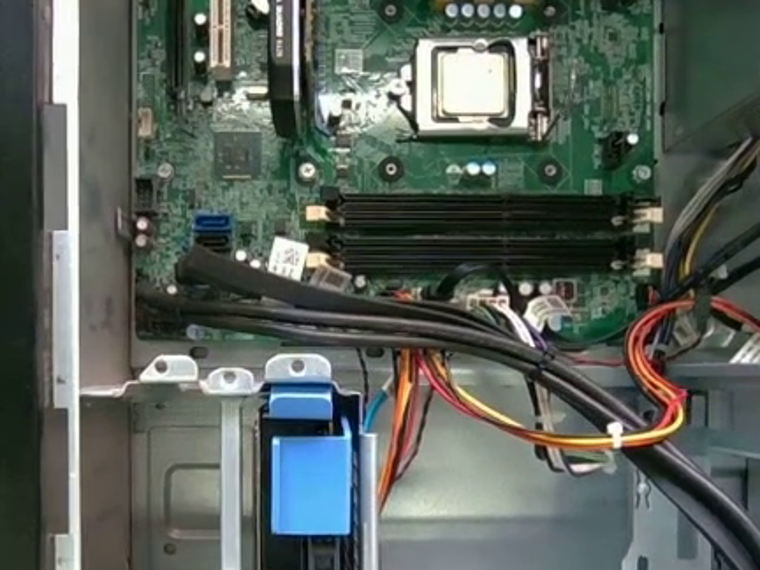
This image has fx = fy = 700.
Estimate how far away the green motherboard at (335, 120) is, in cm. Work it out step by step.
Actual size ~ 24.2 cm
Edges: (136, 120), (653, 120)
Size in pixels = 653 - 136 = 517 px
Distance from the camera = focal length * actual size / size in pixels = 700 * 24.2 / 517 = 32.8 cm
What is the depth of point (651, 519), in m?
0.28
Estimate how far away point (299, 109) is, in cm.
27.7
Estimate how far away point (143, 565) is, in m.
0.34
